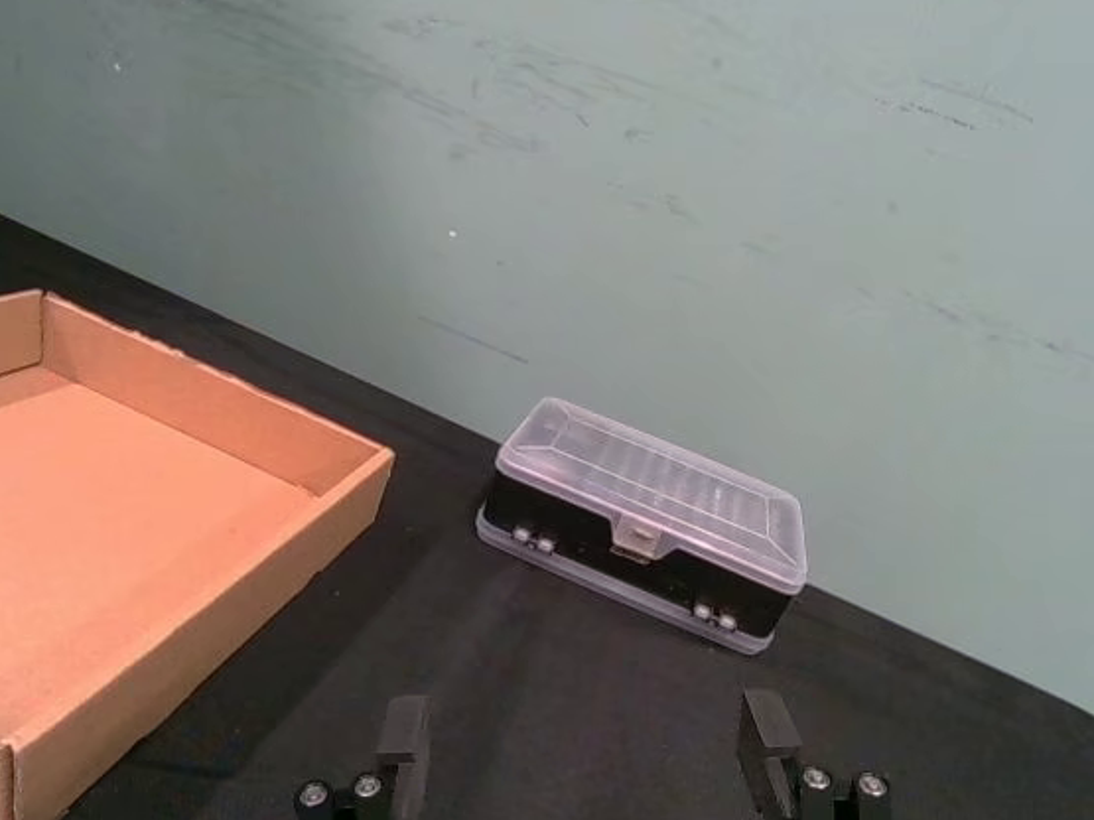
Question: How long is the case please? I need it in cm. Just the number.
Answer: 15.3

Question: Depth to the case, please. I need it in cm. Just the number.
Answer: 36.3

